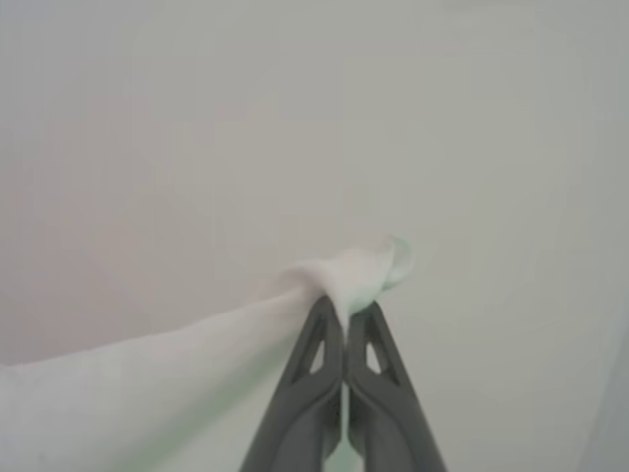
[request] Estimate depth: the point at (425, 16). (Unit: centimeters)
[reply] 35.2 centimeters
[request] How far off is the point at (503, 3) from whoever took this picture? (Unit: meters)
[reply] 0.343 meters
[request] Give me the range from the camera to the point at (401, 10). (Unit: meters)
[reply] 0.354 meters
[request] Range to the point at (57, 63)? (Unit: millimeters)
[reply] 395 millimeters
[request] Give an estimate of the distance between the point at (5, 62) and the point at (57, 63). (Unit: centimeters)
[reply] 4.4 centimeters
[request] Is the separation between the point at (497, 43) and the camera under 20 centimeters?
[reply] nope
